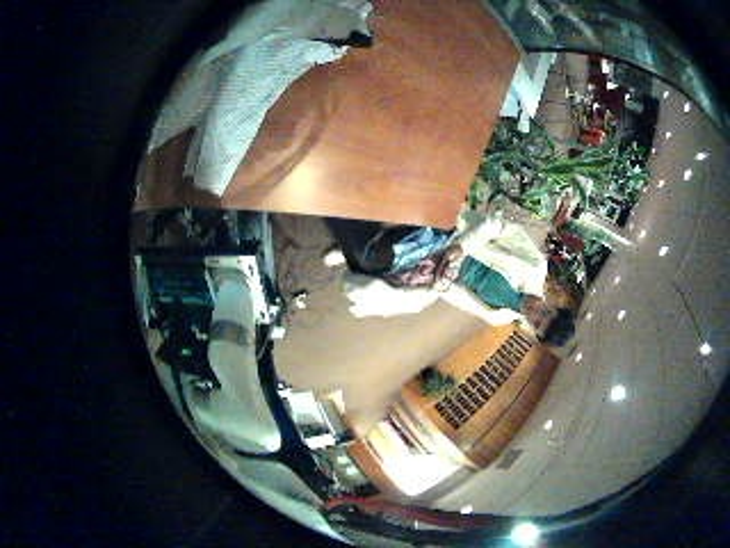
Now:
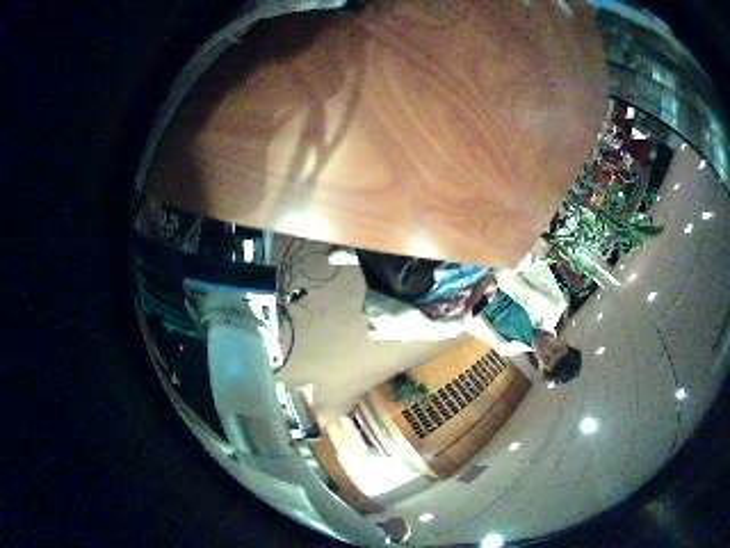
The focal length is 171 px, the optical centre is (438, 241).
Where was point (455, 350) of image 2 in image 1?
[477, 337]
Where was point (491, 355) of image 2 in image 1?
[515, 337]
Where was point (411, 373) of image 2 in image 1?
[437, 366]
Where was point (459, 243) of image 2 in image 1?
[343, 201]
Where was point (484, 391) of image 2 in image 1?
[513, 374]
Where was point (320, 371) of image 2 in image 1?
[343, 373]
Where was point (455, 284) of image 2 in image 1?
[413, 254]
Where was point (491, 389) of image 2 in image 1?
[520, 371]
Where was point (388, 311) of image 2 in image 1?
[359, 285]
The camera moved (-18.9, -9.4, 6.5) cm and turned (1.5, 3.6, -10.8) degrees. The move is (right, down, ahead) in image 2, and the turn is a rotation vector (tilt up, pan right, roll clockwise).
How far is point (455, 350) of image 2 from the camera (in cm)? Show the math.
In image 1: (477, 337)
Lens distortion: too large to triangulate
Depth by eye: about 445.1 cm
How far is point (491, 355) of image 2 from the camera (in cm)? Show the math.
In image 1: (515, 337)
Lens distortion: too large to triangulate
Depth by eye: about 469.2 cm
